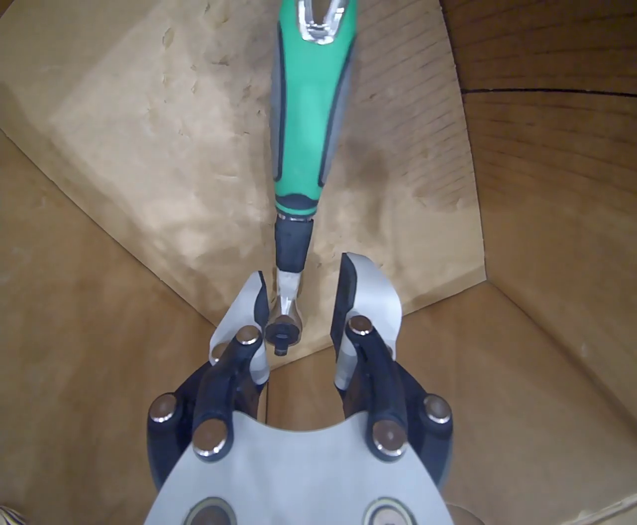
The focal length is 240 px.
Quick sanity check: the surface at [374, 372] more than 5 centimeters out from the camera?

Yes.

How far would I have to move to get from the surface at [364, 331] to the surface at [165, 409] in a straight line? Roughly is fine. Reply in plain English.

The distance is about 7 centimeters.

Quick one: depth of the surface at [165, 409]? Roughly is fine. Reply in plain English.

The surface at [165, 409] sits about 7 centimeters away.

